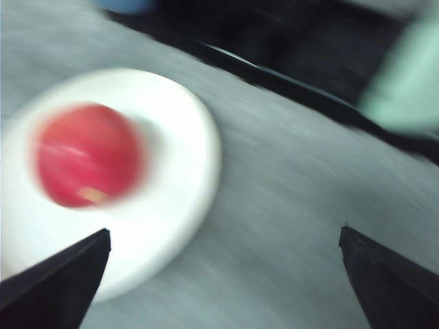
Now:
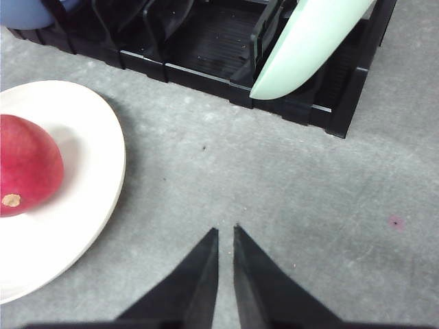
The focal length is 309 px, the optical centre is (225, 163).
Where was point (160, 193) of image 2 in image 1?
[248, 210]
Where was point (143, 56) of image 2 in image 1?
[243, 58]
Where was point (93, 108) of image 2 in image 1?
[185, 107]
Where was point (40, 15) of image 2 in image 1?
[141, 0]
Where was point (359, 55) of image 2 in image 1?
out of view
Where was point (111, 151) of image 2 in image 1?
[199, 155]
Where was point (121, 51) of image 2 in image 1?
[222, 51]
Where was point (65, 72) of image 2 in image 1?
[154, 62]
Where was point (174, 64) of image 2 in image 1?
[277, 72]
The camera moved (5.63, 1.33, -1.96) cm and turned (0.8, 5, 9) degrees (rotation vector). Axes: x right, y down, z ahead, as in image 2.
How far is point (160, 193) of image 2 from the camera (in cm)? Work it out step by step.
In image 1: (248, 210)
Lens distortion: small
With the camera's turn undone = (248, 210) rotated by (-0.8, -5, -9) degrees = (229, 212)
Shift in x = 229 - 160 = 69 px
Pixels from centre = 229 - 225 = 4 px
Depth = (focal length · move right - pixels from centre · move ahead) / shift = (309 · 5.63 - 4 · (-1.96)) / 69 = (1739.67 - (-7.84)) / 69 = 1747.51 / 69 = 25.3 cm
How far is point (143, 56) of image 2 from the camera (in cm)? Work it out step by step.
In image 1: (243, 58)
Lens distortion: small
With the camera's turn undone = (243, 58) rotated by (-0.8, -5, -9) degrees = (200, 63)
Shift in x = 200 - 143 = 57 px
Pixels from centre = 200 - 225 = -25 px
Depth = (focal length · move right - pixels from centre · move ahead) / shift = (309 · 5.63 - (-25) · (-1.96)) / 57 = (1739.67 - 49) / 57 = 1690.67 / 57 = 29.7 cm
